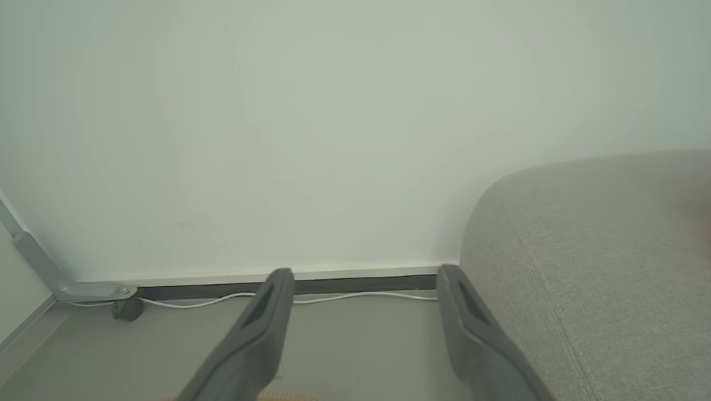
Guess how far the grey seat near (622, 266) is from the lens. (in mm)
280 mm

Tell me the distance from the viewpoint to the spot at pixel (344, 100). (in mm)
627 mm

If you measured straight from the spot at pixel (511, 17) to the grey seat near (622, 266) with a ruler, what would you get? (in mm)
414 mm

